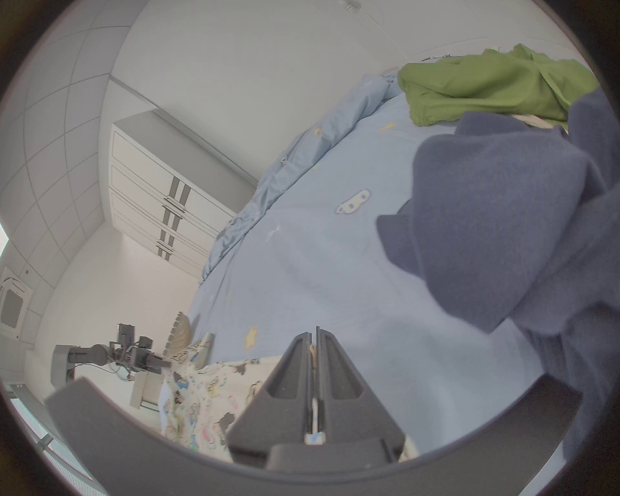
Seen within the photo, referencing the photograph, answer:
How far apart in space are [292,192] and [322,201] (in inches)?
8.84

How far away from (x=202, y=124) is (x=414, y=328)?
1.938 metres

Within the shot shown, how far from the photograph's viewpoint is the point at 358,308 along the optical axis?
0.122 metres

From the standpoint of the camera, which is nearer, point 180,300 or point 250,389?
point 250,389

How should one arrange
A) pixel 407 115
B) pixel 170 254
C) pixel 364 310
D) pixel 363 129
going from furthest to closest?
1. pixel 170 254
2. pixel 363 129
3. pixel 407 115
4. pixel 364 310

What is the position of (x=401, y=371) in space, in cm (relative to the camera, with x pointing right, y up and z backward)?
(5.3, -7.0, -7.4)

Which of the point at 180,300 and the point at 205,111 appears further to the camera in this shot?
the point at 180,300

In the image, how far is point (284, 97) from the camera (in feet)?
3.496

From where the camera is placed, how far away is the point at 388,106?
31.2 cm

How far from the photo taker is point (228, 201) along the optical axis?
1341 millimetres

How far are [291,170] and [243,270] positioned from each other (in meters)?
0.355

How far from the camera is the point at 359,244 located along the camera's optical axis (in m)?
0.161

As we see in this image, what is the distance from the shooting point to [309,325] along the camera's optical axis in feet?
0.492

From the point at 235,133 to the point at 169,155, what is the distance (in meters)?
0.615

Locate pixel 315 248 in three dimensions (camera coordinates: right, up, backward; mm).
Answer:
(8, 1, -218)

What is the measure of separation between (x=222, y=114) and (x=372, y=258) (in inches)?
69.24

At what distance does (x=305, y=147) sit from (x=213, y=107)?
1360mm

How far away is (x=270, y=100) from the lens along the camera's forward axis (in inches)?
42.59

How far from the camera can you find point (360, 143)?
0.306 metres

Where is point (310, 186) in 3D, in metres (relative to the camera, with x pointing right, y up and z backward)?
(0.004, 0.146, -0.378)

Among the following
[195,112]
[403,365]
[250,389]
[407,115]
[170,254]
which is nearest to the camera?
[403,365]

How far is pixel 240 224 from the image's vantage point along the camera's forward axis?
0.732m

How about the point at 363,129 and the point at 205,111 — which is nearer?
the point at 363,129
